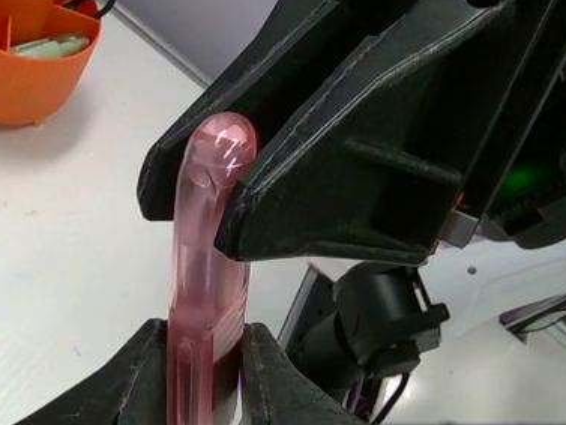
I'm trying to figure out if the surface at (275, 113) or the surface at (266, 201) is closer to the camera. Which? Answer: The surface at (266, 201)
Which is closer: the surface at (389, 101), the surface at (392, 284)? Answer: The surface at (389, 101)
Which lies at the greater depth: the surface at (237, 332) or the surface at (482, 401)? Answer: The surface at (482, 401)
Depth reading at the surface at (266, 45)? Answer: 5.6 inches
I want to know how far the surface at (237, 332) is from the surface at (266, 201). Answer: 1.2 inches
